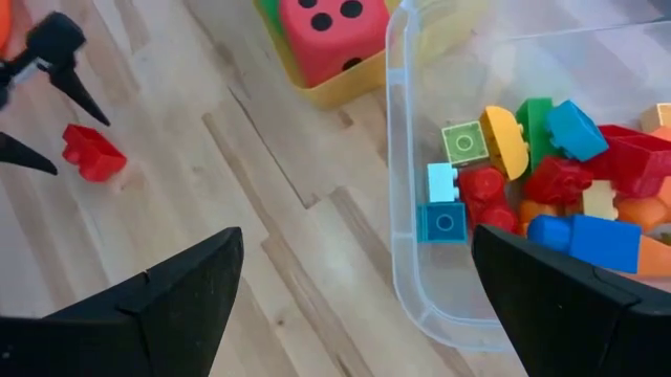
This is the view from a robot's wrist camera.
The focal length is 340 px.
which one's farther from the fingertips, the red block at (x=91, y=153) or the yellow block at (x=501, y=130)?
red block
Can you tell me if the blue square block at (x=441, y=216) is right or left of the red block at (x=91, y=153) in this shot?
right
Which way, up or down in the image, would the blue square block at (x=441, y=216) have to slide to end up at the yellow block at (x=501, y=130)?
up
